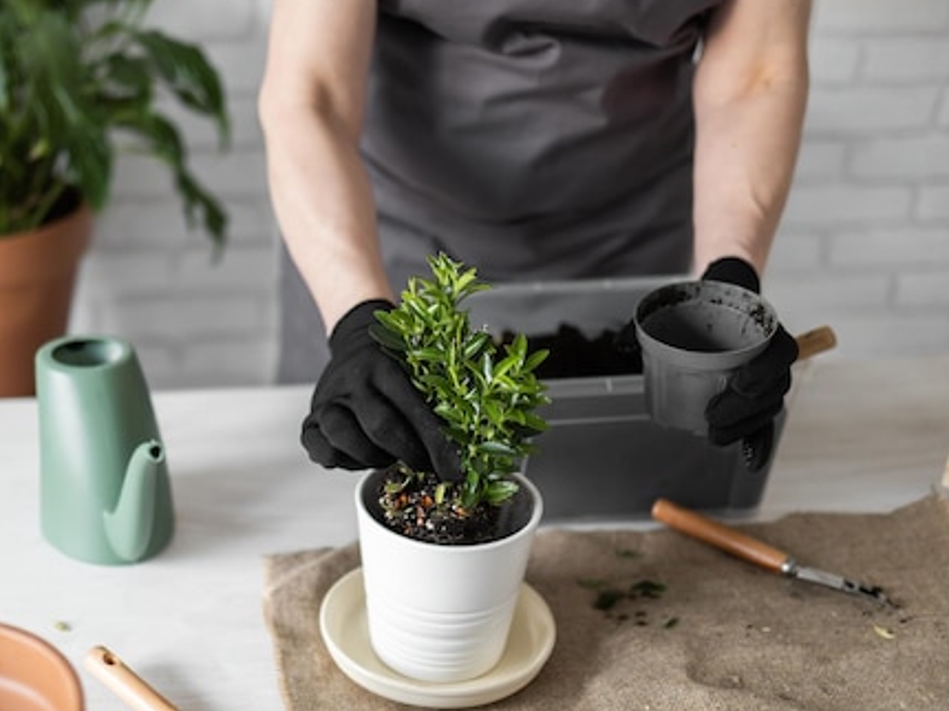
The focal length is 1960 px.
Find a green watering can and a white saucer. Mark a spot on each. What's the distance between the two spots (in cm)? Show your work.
Green watering can: at (100, 453), depth ~ 139.3 cm
White saucer: at (424, 692), depth ~ 127.6 cm
Difference in the image plane ~ 27.3 cm
Depth difference = 139.3 - 127.6 = 11.7 cm
Straight-line distance = sqrt(difference in the image plane**2 + depth difference**2) = sqrt(27.3**2 + 11.7**2) = 29.7 cm
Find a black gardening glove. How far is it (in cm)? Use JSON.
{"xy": [751, 380], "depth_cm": 131.4}
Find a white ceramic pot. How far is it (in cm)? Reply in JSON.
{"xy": [442, 590], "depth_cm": 124.5}
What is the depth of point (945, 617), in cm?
137.5
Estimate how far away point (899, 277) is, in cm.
284.6
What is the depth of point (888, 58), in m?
2.64
